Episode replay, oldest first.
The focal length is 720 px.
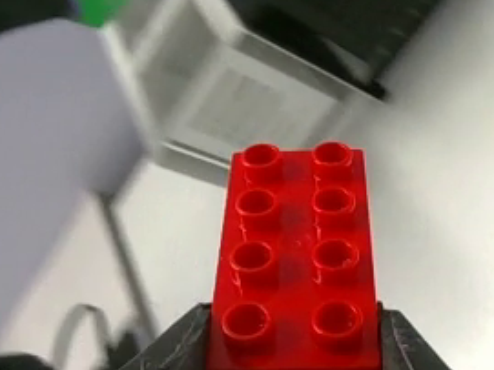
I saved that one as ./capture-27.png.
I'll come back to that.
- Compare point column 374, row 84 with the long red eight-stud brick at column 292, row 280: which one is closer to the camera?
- The long red eight-stud brick at column 292, row 280.
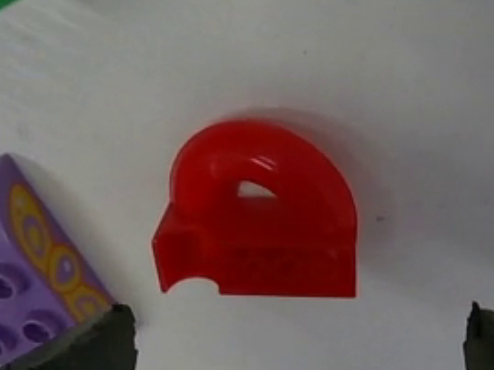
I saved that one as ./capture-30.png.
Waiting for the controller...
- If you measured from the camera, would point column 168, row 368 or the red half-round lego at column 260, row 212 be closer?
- The red half-round lego at column 260, row 212.
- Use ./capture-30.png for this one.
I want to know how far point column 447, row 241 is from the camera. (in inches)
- 7.1 inches.
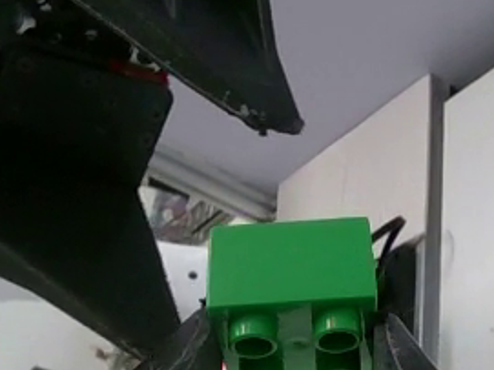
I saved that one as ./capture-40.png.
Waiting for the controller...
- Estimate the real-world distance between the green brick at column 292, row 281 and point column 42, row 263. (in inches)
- 3.5 inches.
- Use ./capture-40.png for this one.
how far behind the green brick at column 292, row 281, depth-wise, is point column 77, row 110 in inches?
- 3.6 inches.
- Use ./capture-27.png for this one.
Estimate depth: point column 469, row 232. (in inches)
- 16.6 inches.
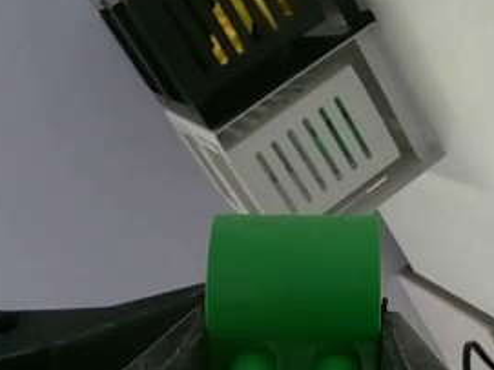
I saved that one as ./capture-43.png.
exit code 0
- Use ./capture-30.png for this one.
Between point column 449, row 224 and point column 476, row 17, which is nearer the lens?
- Point column 476, row 17.
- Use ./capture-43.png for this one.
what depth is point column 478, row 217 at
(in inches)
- 20.2 inches.
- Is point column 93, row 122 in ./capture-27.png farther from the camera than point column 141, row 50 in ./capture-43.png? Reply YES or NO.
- YES.
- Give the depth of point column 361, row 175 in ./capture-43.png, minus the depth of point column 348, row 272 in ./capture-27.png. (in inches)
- 14.1 inches.
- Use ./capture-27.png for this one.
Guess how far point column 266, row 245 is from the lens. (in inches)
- 5.6 inches.
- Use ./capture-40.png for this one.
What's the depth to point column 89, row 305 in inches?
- 7.5 inches.
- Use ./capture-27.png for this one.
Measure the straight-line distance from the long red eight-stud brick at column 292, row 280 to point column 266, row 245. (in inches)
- 0.3 inches.
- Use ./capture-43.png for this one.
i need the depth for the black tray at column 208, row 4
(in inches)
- 17.6 inches.
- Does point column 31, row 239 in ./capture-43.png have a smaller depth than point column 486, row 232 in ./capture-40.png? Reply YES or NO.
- NO.
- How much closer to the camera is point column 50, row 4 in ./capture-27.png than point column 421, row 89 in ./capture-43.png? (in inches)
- 4.3 inches.
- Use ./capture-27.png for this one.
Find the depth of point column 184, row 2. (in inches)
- 20.1 inches.
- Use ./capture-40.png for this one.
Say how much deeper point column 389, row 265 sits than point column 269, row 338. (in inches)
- 19.7 inches.
